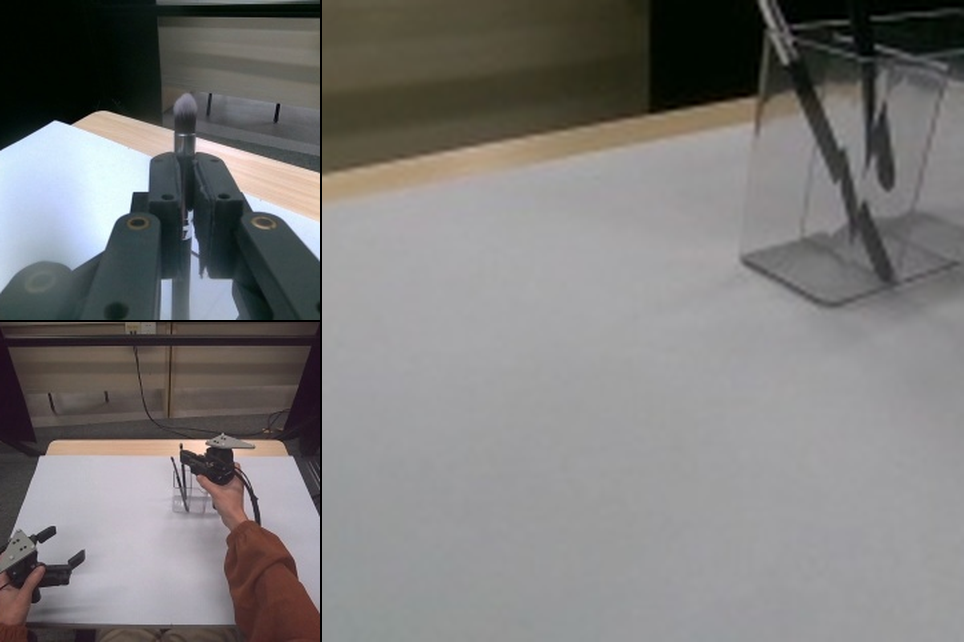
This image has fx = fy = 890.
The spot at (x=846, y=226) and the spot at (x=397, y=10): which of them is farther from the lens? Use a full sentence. Between the spot at (x=846, y=226) and the spot at (x=397, y=10), the object deeper in the scene is the spot at (x=397, y=10).
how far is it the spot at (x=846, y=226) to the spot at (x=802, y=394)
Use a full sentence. The spot at (x=802, y=394) lies at a distance from the spot at (x=846, y=226) of about 8.2 cm.
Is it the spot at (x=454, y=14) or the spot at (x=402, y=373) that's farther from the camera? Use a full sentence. In terms of distance to the camera, between the spot at (x=454, y=14) and the spot at (x=402, y=373) the larger belongs to the spot at (x=454, y=14).
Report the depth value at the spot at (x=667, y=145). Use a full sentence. From the lens, the spot at (x=667, y=145) is about 55.1 cm away.
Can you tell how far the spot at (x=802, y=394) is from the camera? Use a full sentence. In this image, the depth of the spot at (x=802, y=394) is roughly 31.2 cm.
